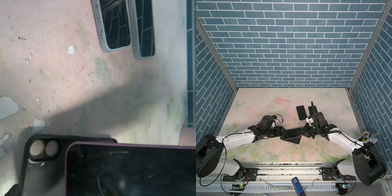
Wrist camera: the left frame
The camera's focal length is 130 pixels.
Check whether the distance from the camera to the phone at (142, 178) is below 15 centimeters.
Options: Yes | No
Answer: Yes
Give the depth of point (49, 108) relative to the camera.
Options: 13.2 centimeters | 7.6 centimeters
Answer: 13.2 centimeters
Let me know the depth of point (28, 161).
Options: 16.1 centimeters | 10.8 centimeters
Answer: 10.8 centimeters
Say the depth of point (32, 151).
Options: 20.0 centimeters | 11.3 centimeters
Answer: 11.3 centimeters
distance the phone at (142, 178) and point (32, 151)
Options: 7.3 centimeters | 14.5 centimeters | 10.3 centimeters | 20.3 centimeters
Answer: 10.3 centimeters
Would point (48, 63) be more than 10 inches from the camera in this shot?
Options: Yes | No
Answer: No
